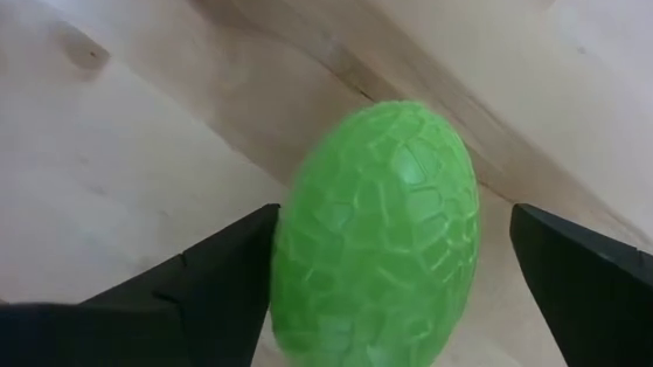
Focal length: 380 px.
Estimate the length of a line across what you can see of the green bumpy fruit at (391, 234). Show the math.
True size ≈ 4.7 cm
Edges: (276, 234), (477, 234)
Apparent size = 477 - 276 = 201 px
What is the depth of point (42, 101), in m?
0.115
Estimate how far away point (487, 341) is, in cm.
12.3
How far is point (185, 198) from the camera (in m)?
0.118
